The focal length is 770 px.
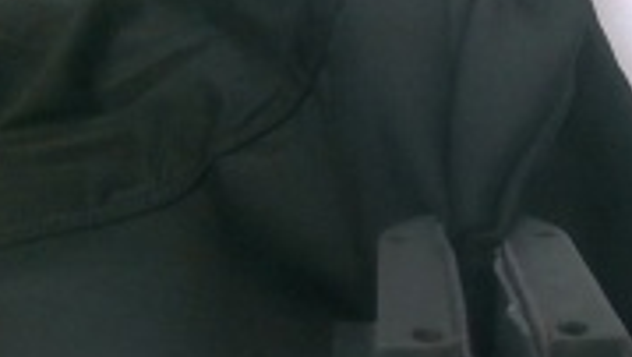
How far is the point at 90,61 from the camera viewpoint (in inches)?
8.97

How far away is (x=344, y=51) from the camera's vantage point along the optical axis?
6.87 inches

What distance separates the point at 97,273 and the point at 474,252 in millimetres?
101

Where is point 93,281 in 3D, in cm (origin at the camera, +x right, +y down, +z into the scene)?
(-5.3, 2.5, 18.9)

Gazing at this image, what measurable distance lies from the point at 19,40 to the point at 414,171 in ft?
0.498

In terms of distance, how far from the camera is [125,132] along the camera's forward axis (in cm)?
21.2

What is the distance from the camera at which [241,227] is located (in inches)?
7.20

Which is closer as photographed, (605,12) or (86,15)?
(605,12)

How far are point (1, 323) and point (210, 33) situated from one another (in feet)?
0.298

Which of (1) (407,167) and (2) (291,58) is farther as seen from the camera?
(2) (291,58)

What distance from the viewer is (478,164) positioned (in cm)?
14.4

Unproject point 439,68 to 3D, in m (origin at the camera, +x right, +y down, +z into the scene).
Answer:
(0.026, -0.023, 0.162)

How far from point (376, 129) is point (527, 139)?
3.2 centimetres

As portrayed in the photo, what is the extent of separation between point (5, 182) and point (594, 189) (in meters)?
0.152

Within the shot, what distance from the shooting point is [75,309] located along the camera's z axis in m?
0.186

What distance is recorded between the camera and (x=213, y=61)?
0.692 feet

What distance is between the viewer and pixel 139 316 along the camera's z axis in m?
0.180

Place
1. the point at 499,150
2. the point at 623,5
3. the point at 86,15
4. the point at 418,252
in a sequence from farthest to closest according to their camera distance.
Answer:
1. the point at 86,15
2. the point at 623,5
3. the point at 499,150
4. the point at 418,252

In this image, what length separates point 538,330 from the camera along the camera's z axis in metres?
0.080

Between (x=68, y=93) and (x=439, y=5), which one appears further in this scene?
(x=68, y=93)

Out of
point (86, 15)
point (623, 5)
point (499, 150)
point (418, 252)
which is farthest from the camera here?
point (86, 15)

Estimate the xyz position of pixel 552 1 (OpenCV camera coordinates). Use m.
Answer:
(0.052, -0.039, 0.168)

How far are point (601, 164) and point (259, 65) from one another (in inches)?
3.62
